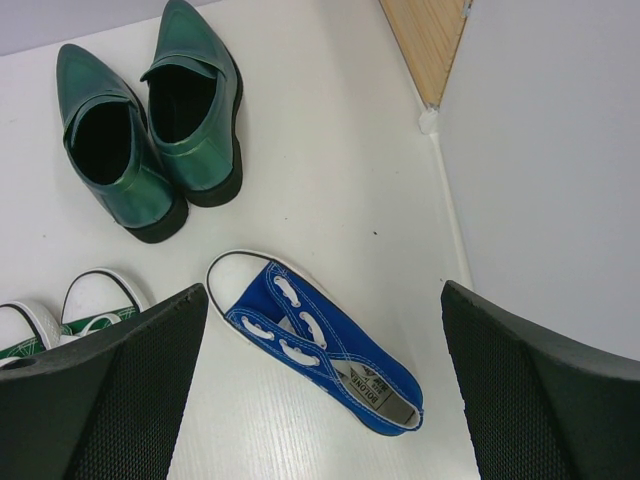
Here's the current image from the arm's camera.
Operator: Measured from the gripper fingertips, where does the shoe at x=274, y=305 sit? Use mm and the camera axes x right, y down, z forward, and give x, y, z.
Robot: (-48, 43, 230)
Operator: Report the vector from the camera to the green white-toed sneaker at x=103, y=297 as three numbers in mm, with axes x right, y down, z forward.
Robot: (-225, 56, 393)
